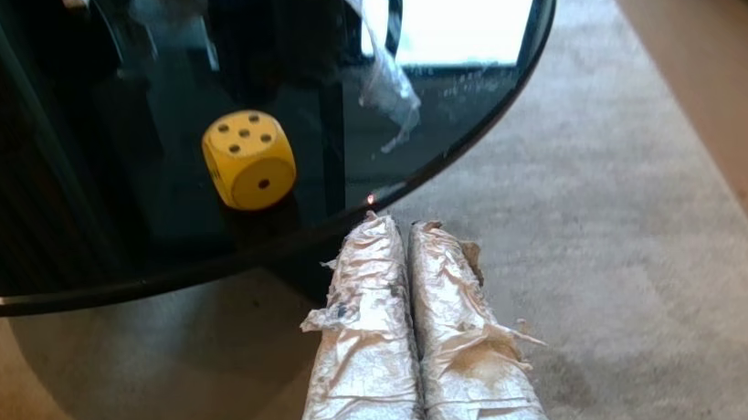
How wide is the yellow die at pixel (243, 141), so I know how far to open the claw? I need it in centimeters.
5.6 centimeters
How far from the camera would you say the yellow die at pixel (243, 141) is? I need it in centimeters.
38.8 centimeters
